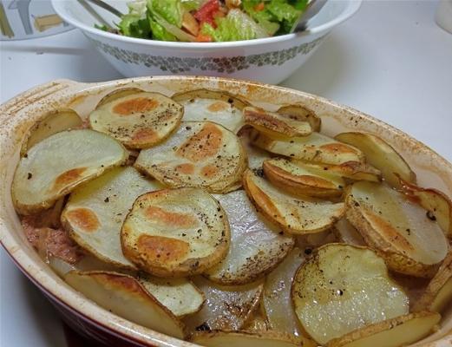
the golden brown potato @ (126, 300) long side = 71 millimetres.
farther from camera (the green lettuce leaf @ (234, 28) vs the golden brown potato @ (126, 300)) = The green lettuce leaf.
